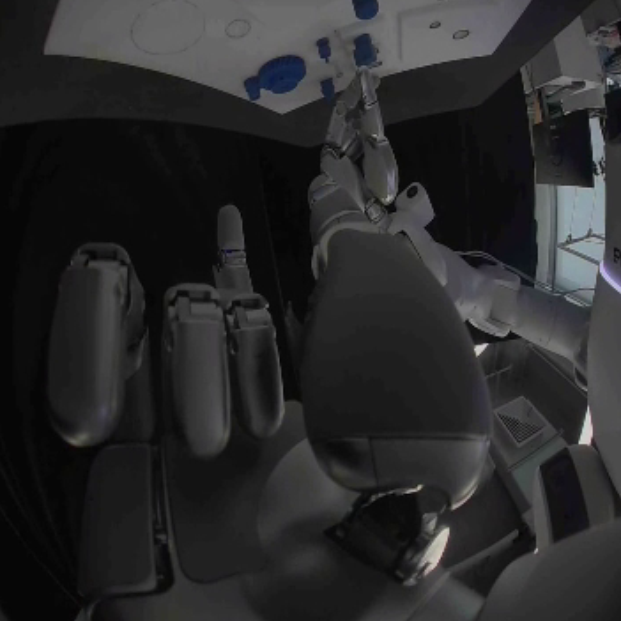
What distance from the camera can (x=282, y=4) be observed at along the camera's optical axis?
0.11 meters

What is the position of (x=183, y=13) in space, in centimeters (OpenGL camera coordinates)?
(-9.1, 17.5, -10.0)

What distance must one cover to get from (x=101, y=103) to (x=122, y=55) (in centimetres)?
8.6

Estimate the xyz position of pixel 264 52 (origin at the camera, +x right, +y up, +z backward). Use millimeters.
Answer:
(-44, 217, -186)

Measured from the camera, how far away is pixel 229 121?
1.138 ft

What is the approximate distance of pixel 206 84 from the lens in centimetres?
21.0

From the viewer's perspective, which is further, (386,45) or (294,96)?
(294,96)

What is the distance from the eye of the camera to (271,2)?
0.11m

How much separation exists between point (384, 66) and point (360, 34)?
0.11 meters

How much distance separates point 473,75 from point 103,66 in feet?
1.87

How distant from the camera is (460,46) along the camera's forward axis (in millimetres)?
204

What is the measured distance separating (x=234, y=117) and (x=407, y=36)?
29.6 cm

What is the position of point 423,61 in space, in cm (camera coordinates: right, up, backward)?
(18.1, 28.6, -25.2)

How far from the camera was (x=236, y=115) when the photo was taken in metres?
0.34

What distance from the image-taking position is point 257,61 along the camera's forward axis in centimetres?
19.8

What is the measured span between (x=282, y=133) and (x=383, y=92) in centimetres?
27.1

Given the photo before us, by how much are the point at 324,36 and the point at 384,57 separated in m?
0.11

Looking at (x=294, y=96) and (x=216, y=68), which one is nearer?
(x=216, y=68)

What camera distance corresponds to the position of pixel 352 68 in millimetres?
258

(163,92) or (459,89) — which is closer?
(163,92)

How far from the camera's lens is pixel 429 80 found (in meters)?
0.33
